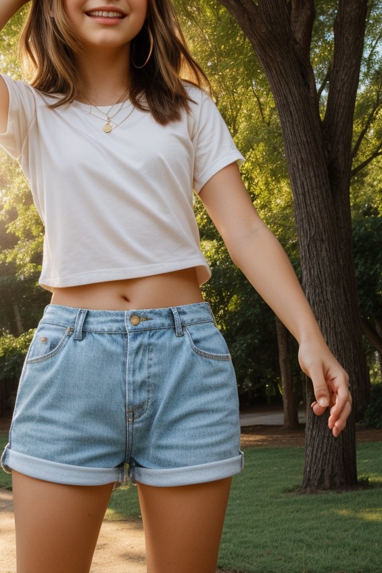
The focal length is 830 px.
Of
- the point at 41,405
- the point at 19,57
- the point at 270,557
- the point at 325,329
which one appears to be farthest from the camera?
the point at 325,329

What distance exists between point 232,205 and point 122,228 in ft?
1.06

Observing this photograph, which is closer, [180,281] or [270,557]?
[180,281]

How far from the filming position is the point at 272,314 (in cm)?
1641

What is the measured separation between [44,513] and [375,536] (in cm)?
430

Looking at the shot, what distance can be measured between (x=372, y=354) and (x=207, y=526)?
24.3 meters

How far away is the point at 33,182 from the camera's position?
6.82 ft

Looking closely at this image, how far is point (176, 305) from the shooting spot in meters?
1.95

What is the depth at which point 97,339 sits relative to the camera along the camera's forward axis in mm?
1867

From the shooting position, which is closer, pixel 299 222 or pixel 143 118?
pixel 143 118

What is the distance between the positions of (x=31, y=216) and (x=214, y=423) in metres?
13.4

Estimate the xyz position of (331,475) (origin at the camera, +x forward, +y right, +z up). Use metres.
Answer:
(7.71, 1.30, -1.76)

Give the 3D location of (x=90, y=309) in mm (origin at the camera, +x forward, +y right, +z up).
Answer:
(1908, -234, -54)

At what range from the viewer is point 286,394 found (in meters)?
15.6

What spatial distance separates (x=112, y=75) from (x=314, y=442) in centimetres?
611

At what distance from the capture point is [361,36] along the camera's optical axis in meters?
8.19

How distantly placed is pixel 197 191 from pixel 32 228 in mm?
13175

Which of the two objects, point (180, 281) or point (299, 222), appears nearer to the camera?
point (180, 281)

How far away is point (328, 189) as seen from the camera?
784 centimetres

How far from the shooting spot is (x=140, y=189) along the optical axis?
6.39ft

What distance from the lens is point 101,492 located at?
187 cm

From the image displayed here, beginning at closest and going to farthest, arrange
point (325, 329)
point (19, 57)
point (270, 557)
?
point (19, 57) < point (270, 557) < point (325, 329)

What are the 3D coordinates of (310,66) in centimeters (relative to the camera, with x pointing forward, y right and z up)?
(824, 116, 213)
